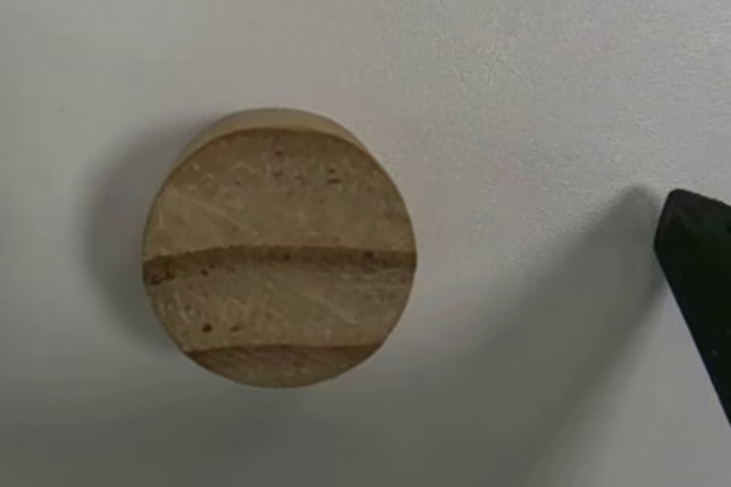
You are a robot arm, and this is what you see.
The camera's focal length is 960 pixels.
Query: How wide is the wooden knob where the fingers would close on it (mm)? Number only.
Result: 32
